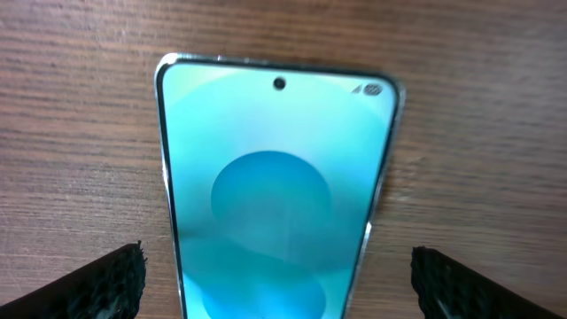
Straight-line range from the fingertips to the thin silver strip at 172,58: 73 mm.
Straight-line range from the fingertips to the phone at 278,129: 44 mm.
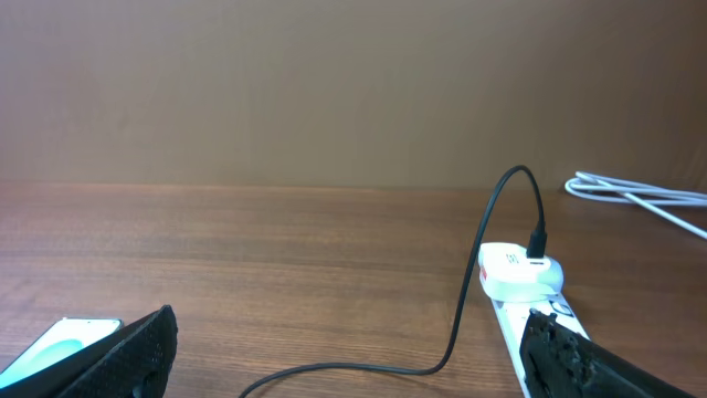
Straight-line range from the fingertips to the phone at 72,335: 364 mm.
